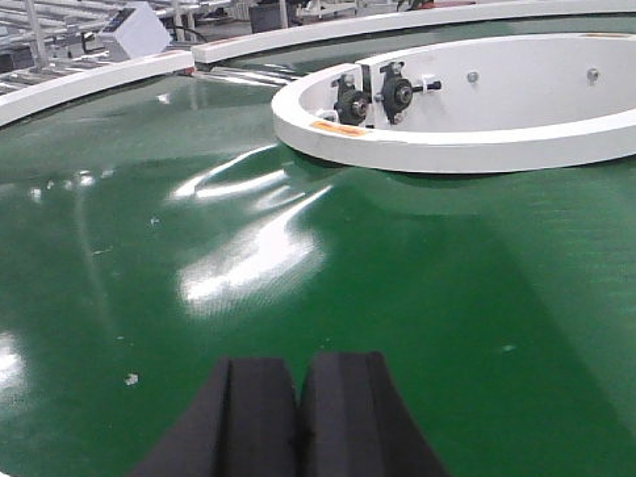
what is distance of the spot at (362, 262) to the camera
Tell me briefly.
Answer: 0.506 m or so.
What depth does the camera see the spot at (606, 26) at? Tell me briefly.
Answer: Depth: 1.350 m.
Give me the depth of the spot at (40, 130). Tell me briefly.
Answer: The depth is 1.031 m.
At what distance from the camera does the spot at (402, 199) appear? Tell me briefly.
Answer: Around 0.615 m.
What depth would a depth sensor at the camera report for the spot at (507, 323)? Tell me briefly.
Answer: 0.411 m.
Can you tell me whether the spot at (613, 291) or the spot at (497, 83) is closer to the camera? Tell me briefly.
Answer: The spot at (613, 291) is the nearer one.
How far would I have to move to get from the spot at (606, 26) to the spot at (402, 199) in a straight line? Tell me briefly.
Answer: It comes to 0.977 m.
